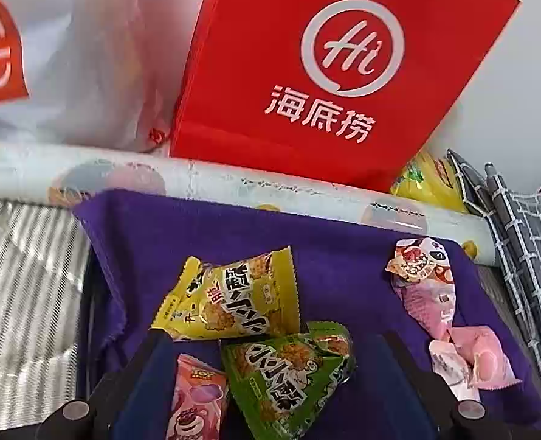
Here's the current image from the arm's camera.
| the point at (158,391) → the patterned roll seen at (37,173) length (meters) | 0.193 |
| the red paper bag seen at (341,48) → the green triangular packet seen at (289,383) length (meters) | 0.237 |
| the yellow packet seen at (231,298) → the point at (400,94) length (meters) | 0.226 |
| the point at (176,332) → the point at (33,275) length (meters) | 0.103 |
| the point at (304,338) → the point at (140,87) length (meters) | 0.233 |
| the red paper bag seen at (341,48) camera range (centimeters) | 26.5 |
